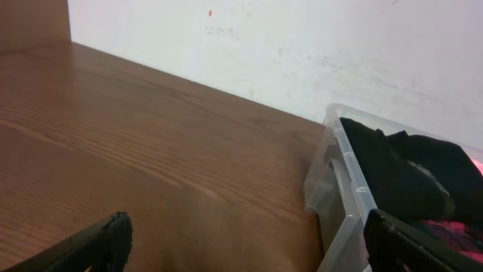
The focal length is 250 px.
Robot, is the dark garment located at column 423, row 177 under 110 mm from your finger tips?
Answer:
No
